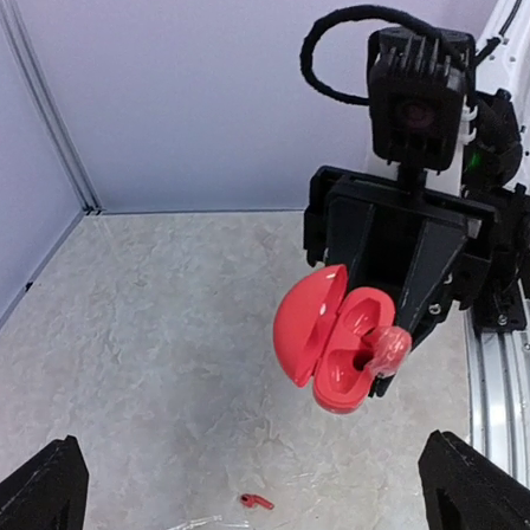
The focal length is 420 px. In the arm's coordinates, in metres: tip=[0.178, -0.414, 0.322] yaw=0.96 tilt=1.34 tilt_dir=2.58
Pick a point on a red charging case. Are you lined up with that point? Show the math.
Red charging case: at (330, 340)
Where the gripper would land if it went straight down: below the image
Gap right in the image ~ 0.025 m
Gap up in the image ~ 0.054 m
Image right, in the arm's axes = (cos(yaw), sin(yaw)) = (cos(0.96), sin(0.96)) = (0.574, 0.819)
Image up, in the arm's axes = (-sin(yaw), cos(yaw)) = (-0.819, 0.574)
Move = gap right * image right + gap up * image up = 0.025 * (0.574, 0.819) + 0.054 * (-0.819, 0.574) = (-0.030, 0.051) m
Goal = tip + move = (0.178, -0.414) + (-0.030, 0.051) = (0.148, -0.363) m
Length of the move = sqrt((-0.030)**2 + 0.051**2) = 0.059 m
Lined up (within 0.02 m)? 0.059 >= 0.02, so no
